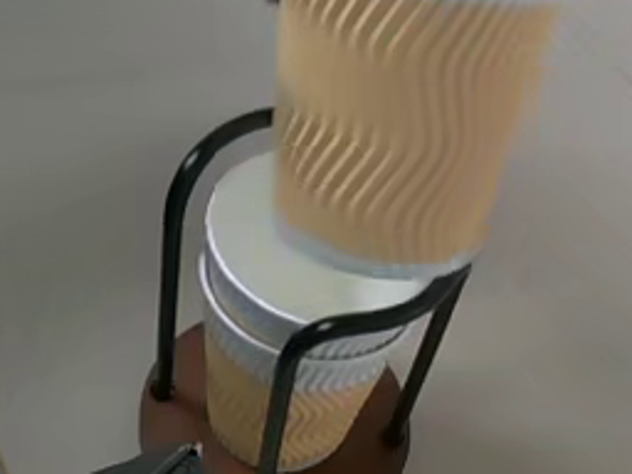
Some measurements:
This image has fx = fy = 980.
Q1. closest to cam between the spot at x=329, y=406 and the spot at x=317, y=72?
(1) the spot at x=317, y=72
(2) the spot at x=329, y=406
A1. 1

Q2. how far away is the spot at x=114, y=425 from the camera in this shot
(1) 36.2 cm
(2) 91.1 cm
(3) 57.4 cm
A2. 1

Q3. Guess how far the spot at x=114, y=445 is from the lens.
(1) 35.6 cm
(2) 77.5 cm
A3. 1

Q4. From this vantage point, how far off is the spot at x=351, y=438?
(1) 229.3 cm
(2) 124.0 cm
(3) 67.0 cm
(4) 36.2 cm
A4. 4

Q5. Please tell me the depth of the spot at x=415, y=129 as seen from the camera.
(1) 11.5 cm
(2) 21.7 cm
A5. 2

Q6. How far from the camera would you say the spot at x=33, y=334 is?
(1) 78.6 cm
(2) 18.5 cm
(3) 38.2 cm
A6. 3

